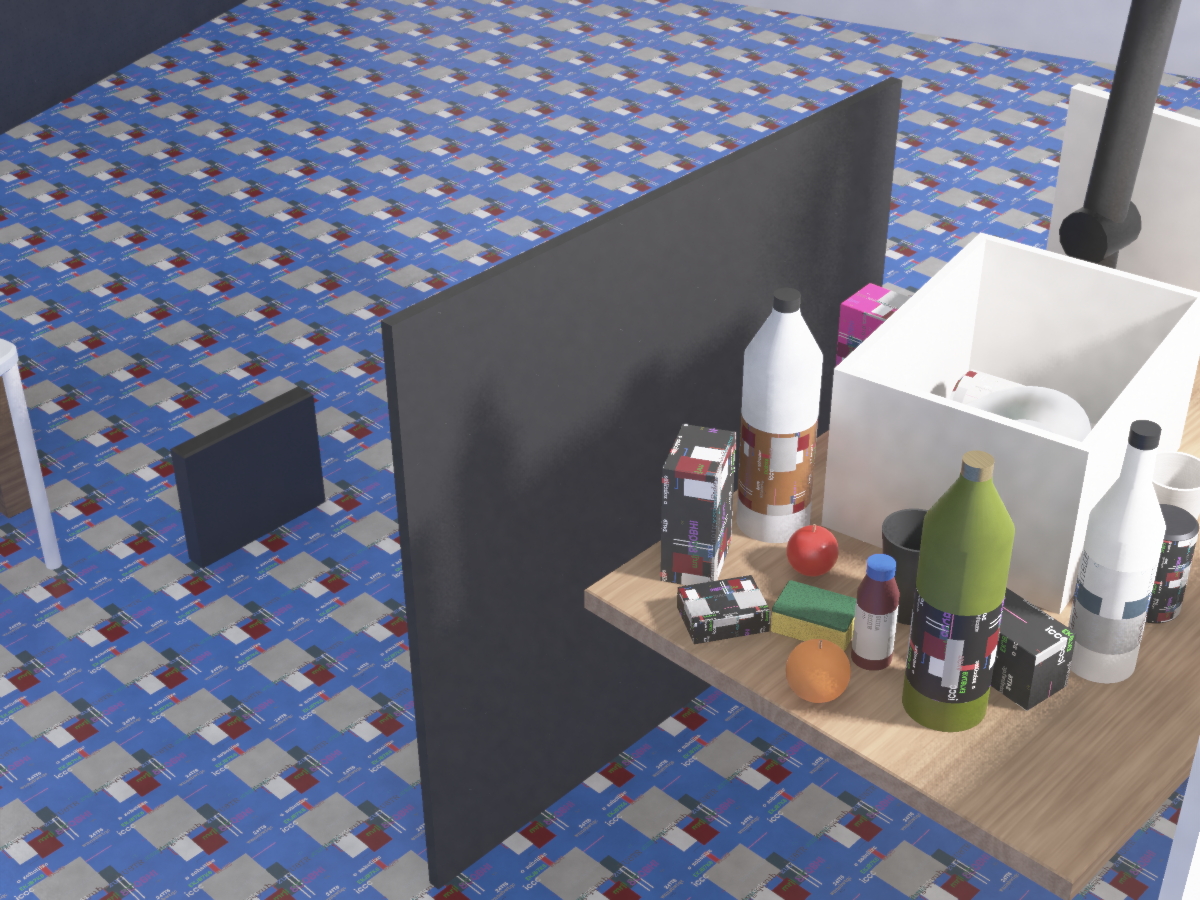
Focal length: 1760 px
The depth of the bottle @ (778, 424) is 1.99 m.
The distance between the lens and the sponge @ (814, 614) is 1.92 m.
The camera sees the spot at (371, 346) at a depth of 3.87 m.
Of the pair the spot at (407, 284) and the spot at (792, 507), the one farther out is the spot at (407, 284).
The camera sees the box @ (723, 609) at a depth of 1.93 m.
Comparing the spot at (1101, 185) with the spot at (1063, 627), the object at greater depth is the spot at (1101, 185).
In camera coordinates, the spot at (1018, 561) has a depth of 1.97 m.
